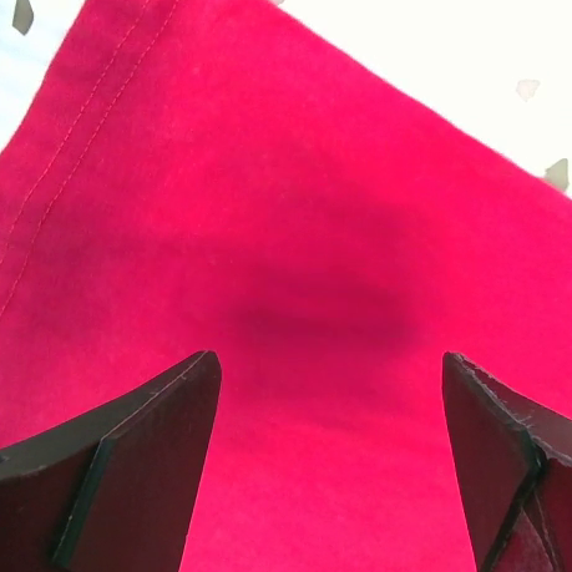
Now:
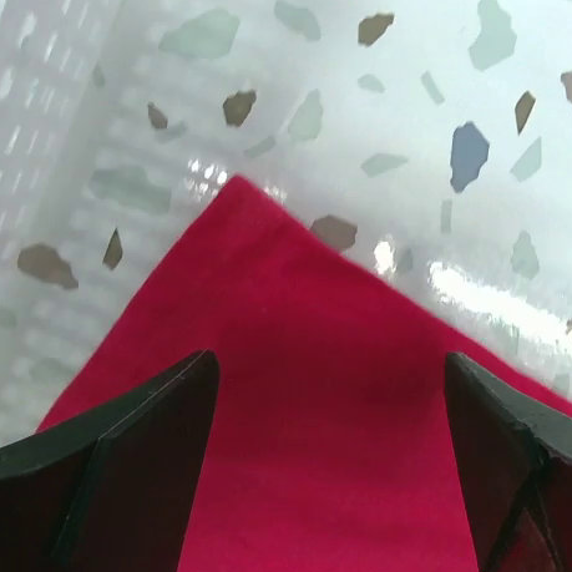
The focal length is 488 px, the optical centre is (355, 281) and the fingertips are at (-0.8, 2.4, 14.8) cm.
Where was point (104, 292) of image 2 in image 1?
[19, 60]
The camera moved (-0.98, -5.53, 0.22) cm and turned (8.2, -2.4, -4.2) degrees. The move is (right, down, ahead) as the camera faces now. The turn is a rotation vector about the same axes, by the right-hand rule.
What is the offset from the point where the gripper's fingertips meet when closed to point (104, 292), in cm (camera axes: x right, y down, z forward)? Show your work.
Same point in image 1: (19, 60)
Lens distortion: small
Without the rotation = (19, 60) rotated by (-8.2, 2.4, 4.2) degrees = (78, 123)
Disparity in y = 123 - 292 = -169 px
Pixels from centre = 123 - 281 = -158 px
Depth = (focal length * move down - pixels from centre * move ahead) / disparity = (488 * (-5.53) - (-158) * 0.22) / (-169) = (-2698.64 - (-34.76)) / (-169) = -2663.88 / (-169) = 15.8 cm
Right of the camera = (x - centre x) * depth / focal length = (104 - 355) * 15.8 / 488 = -8.1 cm
Down from the camera = (y - centre y) * depth / focal length = (292 - 281) * 15.8 / 488 = 0.4 cm
Offset = (right, down, depth) - fingertips = (-8.1, 0.4, 15.8) - (-0.8, 2.4, 14.8) = (-7.3, -2.0, 1.0) cm
Between the fingers? no
